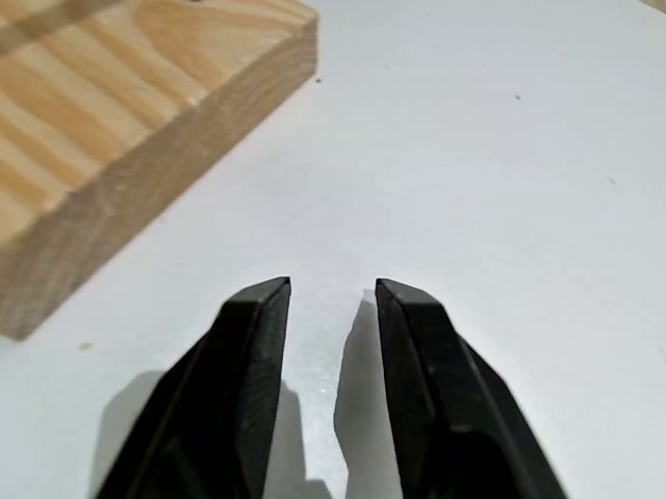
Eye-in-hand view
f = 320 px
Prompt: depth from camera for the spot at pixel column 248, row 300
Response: Roughly 2.9 inches.

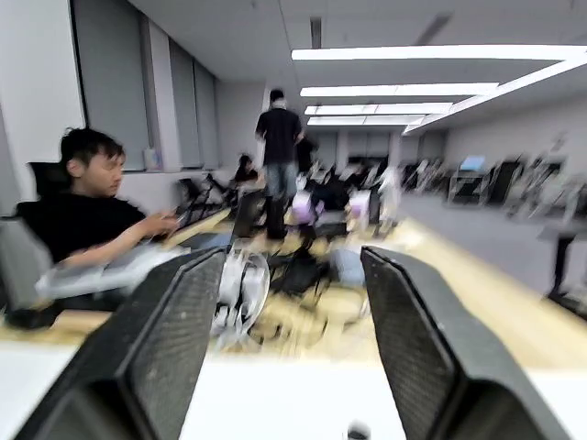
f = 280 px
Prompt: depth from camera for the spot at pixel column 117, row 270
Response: Roughly 22.5 inches.

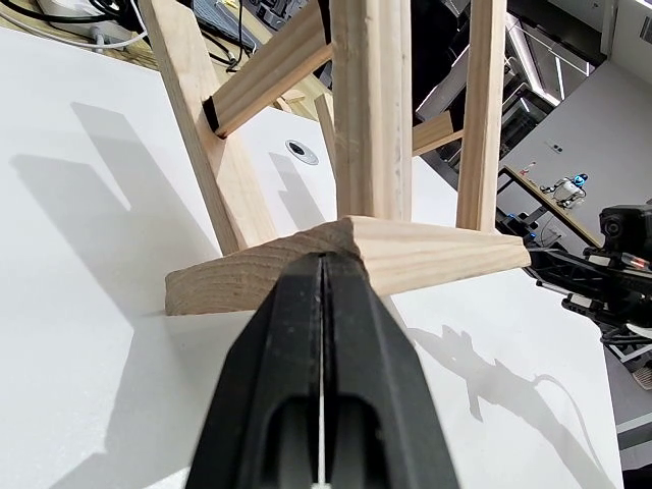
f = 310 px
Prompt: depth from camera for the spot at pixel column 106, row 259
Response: Roughly 7.1 inches.

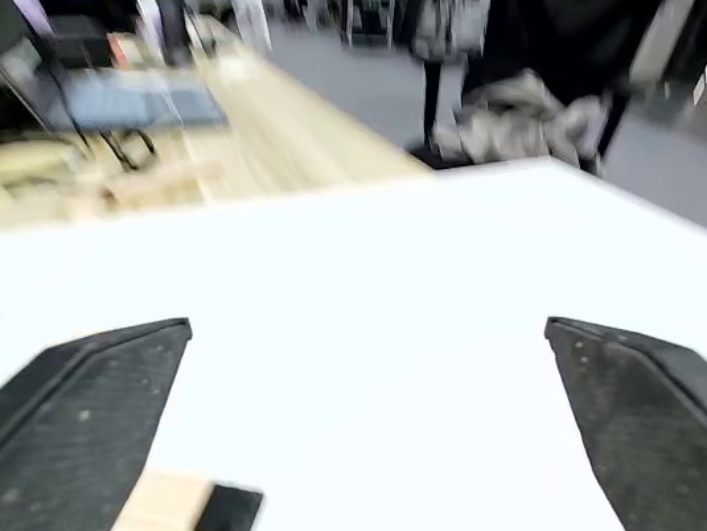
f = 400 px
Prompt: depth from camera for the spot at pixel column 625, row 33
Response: Roughly 41.8 inches.

